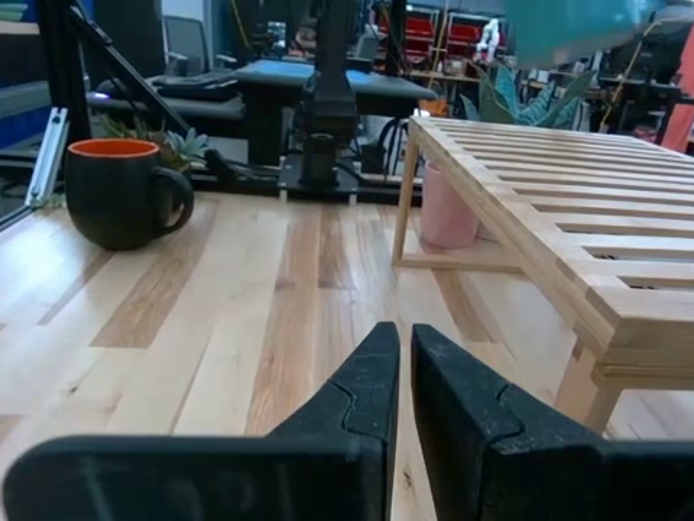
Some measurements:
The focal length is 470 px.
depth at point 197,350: 15.2 inches.
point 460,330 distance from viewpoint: 17.5 inches.
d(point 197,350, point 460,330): 9.3 inches.
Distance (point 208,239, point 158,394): 11.1 inches.
